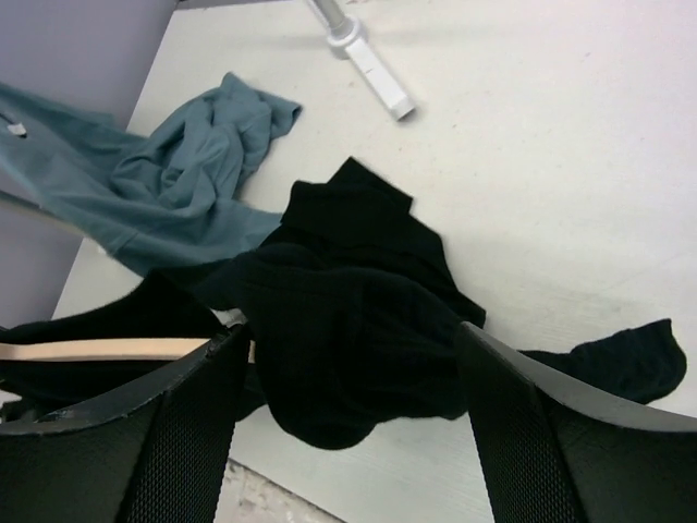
Question: Looking at this photo, what's the depth of the spot at (521, 391)?
Answer: About 0.091 m.

Question: What is the distance between the camera and the spot at (437, 284)?
Answer: About 0.471 m.

Question: Does the spot at (297, 454) appear deeper in the image than the spot at (217, 359)? True or false?
Answer: True.

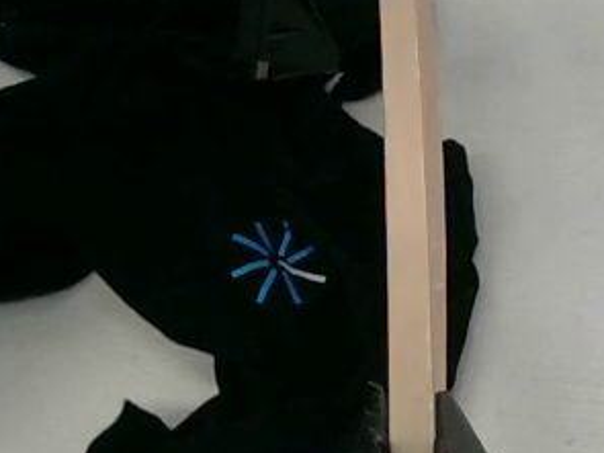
Question: Looking at this photo, what's the depth of the spot at (242, 195)?
Answer: About 0.459 m.

Question: What is the distance between the camera and the spot at (256, 337)?
Answer: About 0.423 m.

Question: Does the spot at (365, 273) appear deeper in the image than the spot at (441, 54)? True or false?
Answer: False.

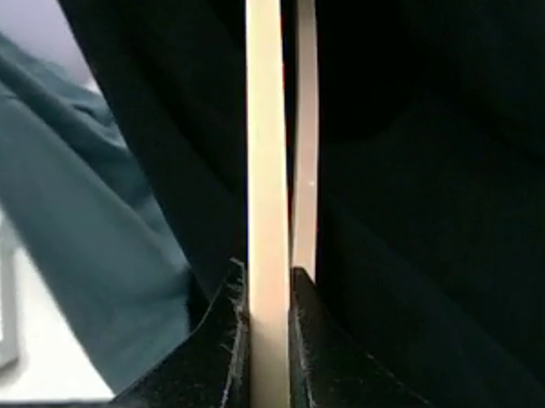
Question: Looking at this photo, what's the depth of the spot at (81, 257)?
Answer: About 0.410 m.

Question: What is the distance between the camera and the spot at (303, 361)?
Answer: About 0.097 m.

Question: Does the spot at (214, 197) appear deeper in the image than the spot at (59, 113)? True or false?
Answer: False.

